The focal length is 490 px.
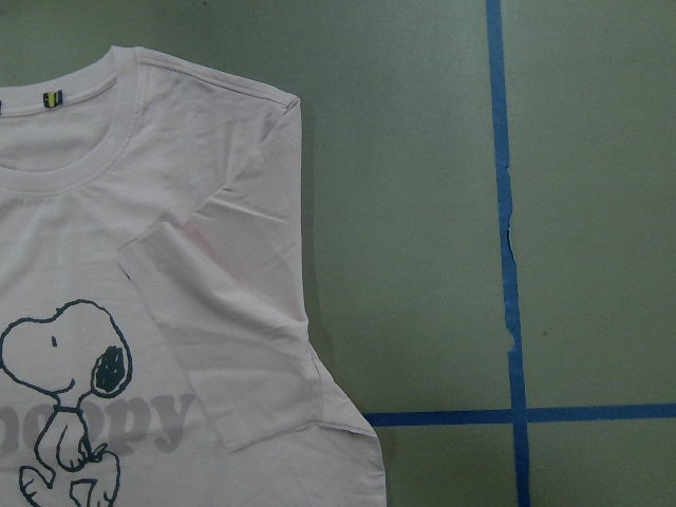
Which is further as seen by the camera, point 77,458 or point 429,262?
point 77,458

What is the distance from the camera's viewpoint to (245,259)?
36.9cm

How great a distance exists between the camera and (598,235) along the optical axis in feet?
1.12

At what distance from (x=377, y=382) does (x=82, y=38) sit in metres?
0.36

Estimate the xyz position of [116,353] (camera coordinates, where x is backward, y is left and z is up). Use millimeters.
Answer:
(-381, 174, -79)

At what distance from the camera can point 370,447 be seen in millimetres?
356

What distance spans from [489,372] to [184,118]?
0.30 meters

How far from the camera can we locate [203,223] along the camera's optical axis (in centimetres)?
37.5

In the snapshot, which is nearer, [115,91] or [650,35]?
[650,35]

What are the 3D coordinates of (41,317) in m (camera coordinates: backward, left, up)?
(-0.389, 0.237, -0.052)

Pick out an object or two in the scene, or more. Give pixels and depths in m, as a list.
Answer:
- folded sleeve (232, 339): 0.367 m

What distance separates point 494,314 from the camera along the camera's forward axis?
348mm

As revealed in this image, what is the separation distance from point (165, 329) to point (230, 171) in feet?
0.43

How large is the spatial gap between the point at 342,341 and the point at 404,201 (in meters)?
0.11

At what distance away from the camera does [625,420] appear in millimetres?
336

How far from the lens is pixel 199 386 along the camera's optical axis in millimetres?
371

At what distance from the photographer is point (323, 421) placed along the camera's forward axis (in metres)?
0.35
